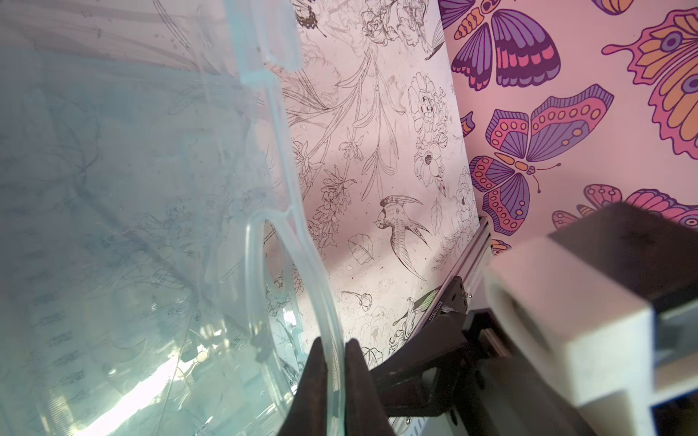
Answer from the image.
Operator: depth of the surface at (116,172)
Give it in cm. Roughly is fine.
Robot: Maybe 14 centimetres.
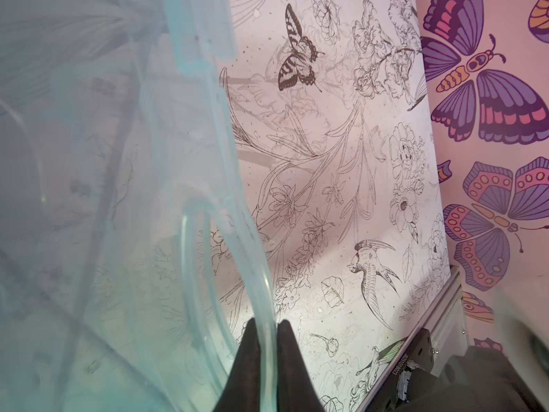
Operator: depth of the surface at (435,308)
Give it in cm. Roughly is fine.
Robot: Maybe 45 centimetres.
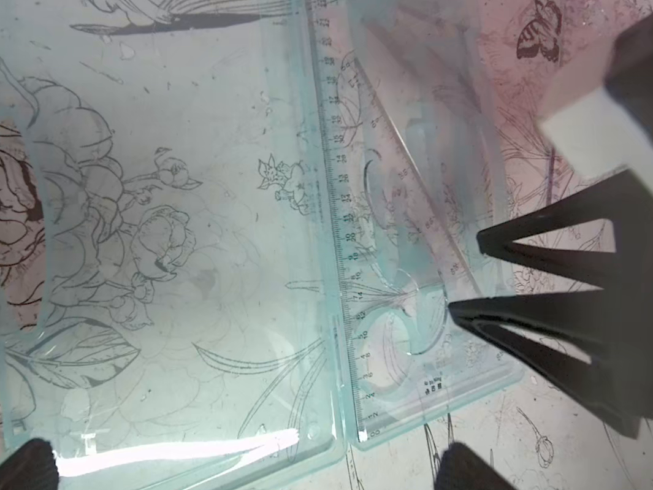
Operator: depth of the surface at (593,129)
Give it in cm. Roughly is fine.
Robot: Maybe 14 centimetres.
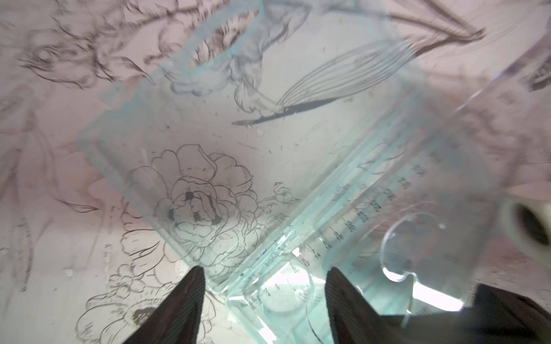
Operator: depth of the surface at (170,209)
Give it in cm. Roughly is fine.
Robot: Maybe 15 centimetres.
